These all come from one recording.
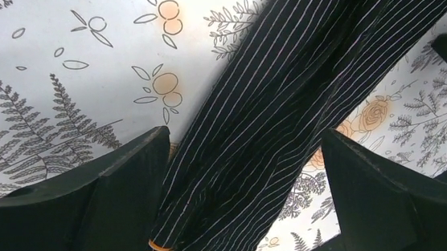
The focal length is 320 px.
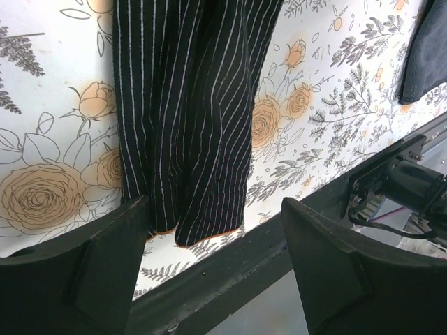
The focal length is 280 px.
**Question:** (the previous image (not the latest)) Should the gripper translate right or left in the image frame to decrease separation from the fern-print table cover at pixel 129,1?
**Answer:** left

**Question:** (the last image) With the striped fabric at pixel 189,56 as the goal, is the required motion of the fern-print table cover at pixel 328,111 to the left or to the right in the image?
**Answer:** left

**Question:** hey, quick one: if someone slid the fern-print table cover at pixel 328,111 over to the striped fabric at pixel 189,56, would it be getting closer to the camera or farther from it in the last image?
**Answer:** closer

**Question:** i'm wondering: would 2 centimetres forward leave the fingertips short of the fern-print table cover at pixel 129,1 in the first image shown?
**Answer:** yep

